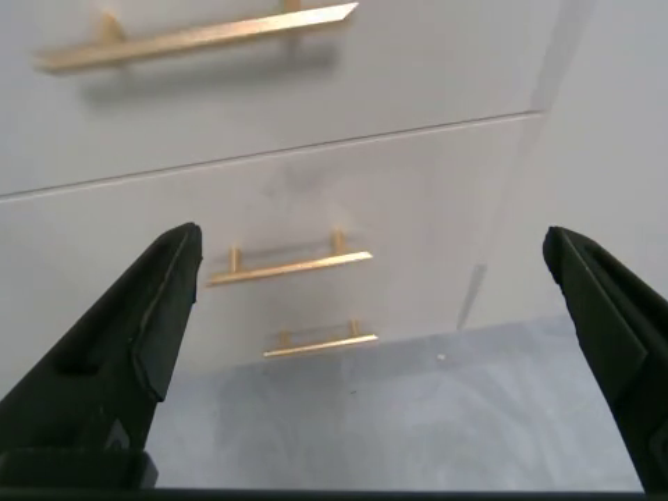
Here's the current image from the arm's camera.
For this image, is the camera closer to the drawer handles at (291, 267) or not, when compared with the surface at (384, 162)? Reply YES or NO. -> NO
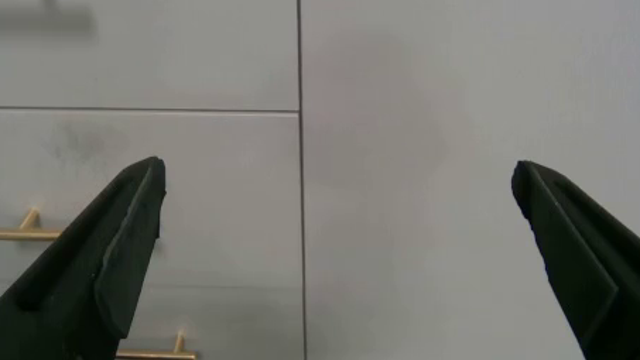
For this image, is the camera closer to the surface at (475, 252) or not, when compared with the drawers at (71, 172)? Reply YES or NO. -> NO
